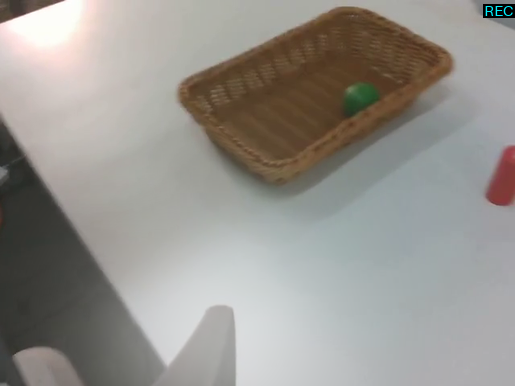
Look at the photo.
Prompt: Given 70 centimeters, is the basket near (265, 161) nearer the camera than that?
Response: yep

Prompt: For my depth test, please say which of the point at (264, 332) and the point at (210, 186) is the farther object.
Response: The point at (210, 186) is the farther one.

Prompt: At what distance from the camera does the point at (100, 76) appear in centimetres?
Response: Somewhere near 70.4 centimeters.

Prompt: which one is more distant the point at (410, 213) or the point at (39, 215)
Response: It's the point at (39, 215).

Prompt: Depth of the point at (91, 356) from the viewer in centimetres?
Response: The depth is 123.3 centimeters.

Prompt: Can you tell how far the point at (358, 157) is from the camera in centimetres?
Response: It's roughly 56.8 centimeters from the lens.

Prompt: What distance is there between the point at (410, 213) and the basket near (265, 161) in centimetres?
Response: Approximately 16.0 centimeters.

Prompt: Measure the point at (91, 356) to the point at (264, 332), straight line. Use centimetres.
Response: I'd say 94.7 centimeters.

